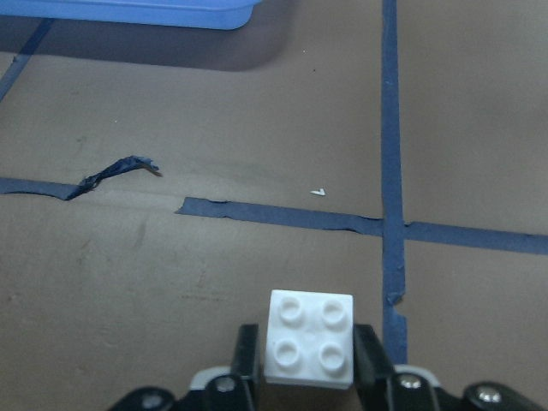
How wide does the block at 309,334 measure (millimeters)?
30
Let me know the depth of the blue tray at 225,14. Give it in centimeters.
24.0
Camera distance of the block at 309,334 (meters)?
0.141
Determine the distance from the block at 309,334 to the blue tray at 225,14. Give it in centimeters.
19.3
